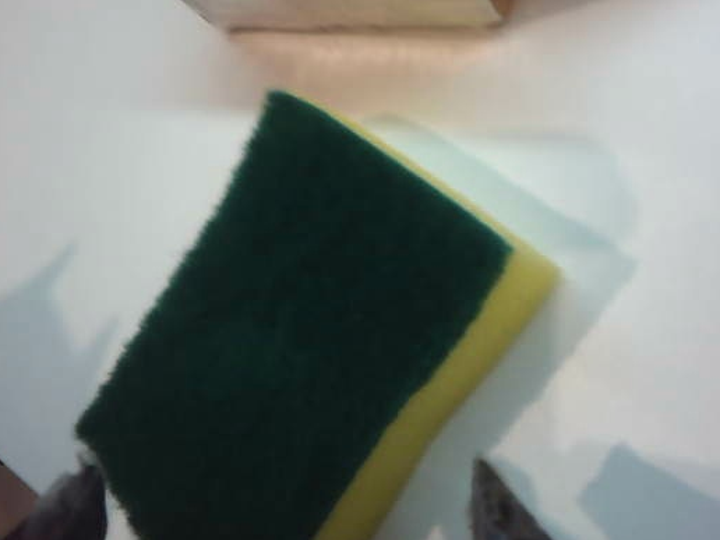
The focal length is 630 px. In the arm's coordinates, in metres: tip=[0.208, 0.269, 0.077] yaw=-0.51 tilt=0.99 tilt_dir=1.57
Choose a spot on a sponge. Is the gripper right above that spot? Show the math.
Sponge: at (346, 297)
Going straight down, the gripper lands at: (382, 456)
Gap right in the picture ≈ -0.005 m
Gap up in the picture ≈ 0.028 m
Picture right, in the arm's axes = (cos(yaw), sin(yaw)) = (cos(-0.51), sin(-0.51)) = (0.873, -0.488)
Picture up, in the arm's axes = (-sin(yaw), cos(yaw)) = (0.488, 0.873)
Move = gap right × picture right + gap up × picture up = -0.005 × (0.873, -0.488) + 0.028 × (0.488, 0.873) = (0.009, 0.027) m
Target = tip + move = (0.208, 0.269) + (0.009, 0.027) = (0.217, 0.296) m
Distance to move = √(0.009² + 0.027²) = 0.028 m
Lined up (within 0.02 m)? 0.028 ≥ 0.02, so no
